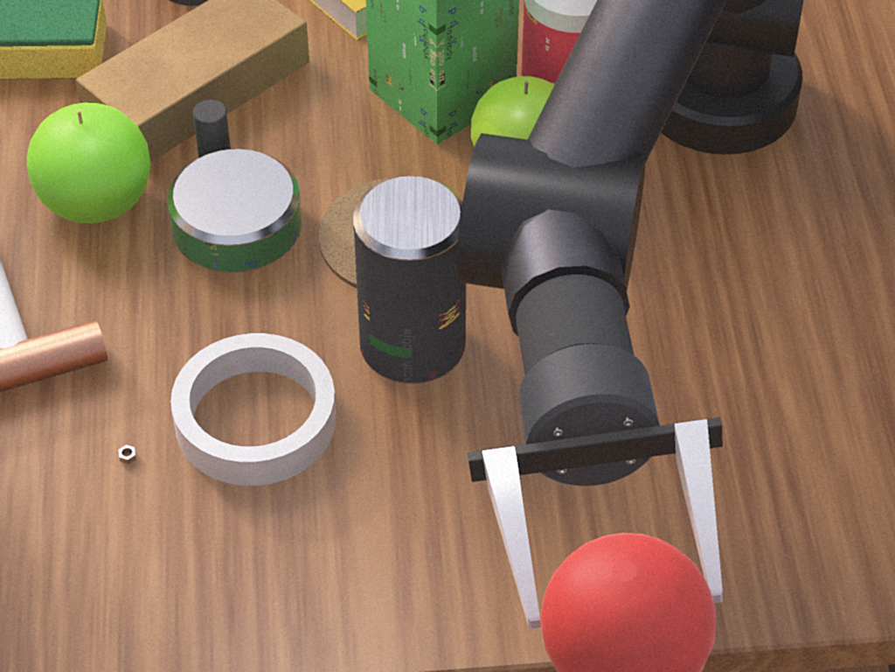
From where the picture was taken, the nut at (125, 451) is about 1.21 m away.
In camera coordinates, the can at (235, 211) has a depth of 1.29 m.
The distance from the camera to the cylinder at (211, 127) comes out to 1.33 m.
From the lens, point (624, 378) is about 0.97 m away.
